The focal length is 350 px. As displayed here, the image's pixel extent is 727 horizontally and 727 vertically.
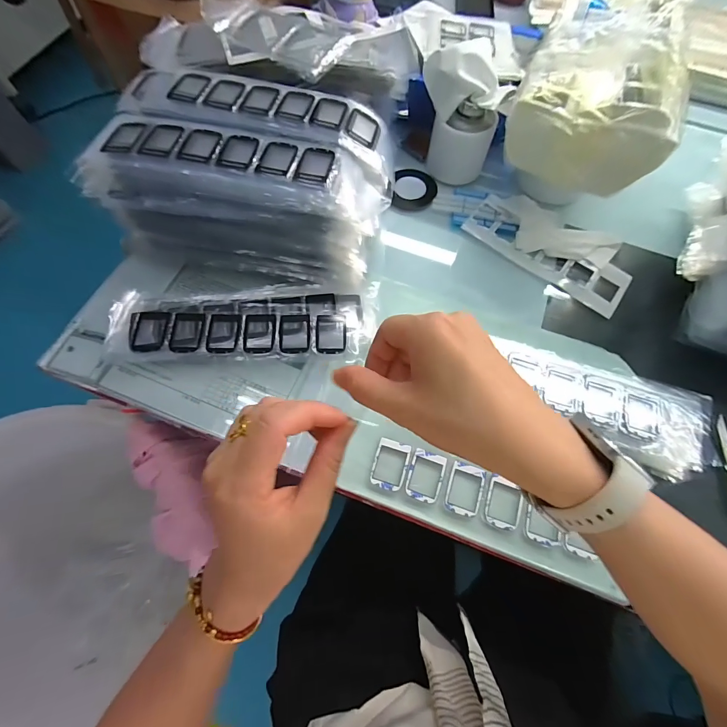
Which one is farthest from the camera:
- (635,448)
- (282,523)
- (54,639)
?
(54,639)

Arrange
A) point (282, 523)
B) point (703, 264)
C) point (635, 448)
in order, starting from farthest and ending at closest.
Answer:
point (703, 264) > point (635, 448) > point (282, 523)

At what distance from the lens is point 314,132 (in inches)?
15.41

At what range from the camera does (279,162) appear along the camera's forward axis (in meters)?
0.374

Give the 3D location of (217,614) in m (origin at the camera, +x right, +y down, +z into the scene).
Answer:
(-0.085, 0.147, 0.202)

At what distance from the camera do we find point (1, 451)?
0.666 meters

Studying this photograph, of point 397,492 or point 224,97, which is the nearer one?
point 397,492

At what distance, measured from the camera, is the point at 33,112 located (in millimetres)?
1792

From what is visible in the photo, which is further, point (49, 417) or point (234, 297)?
point (49, 417)

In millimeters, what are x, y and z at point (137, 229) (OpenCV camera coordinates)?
(-282, -166, 442)

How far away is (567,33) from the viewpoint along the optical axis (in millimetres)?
417

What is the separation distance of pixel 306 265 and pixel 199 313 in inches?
5.52

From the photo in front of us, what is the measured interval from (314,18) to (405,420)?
0.573 metres

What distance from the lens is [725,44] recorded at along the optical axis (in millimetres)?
637

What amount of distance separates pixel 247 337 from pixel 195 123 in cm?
24.1

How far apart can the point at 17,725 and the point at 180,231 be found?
0.904 m

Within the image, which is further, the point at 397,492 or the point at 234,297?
the point at 234,297

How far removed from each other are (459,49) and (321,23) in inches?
7.34

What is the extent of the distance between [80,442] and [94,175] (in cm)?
66.9

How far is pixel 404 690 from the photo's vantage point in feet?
1.038

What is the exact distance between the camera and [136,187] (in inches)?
14.97

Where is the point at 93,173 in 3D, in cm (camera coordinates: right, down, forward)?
(-29.2, -20.5, 38.6)

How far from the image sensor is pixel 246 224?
1.306 feet
